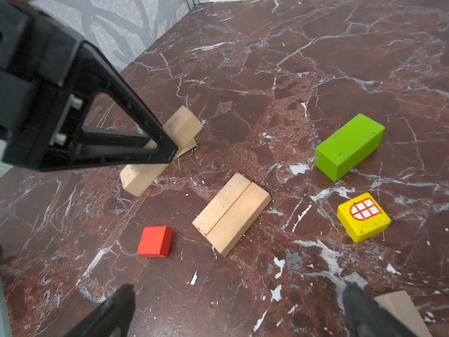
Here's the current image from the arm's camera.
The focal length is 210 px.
Question: To tow the red cube at (x=154, y=246) over to the green bar, which way should the robot drag it, right or left?
Answer: right

Question: After rotating the frame by 180°, which direction from the green bar, right or left, would you look to find the red cube at (x=154, y=246)?
Answer: right

Question: Picture a shutter sliding up over the image from the bottom. Which gets covered first: the yellow cube at (x=365, y=220) or the green bar?
Answer: the yellow cube

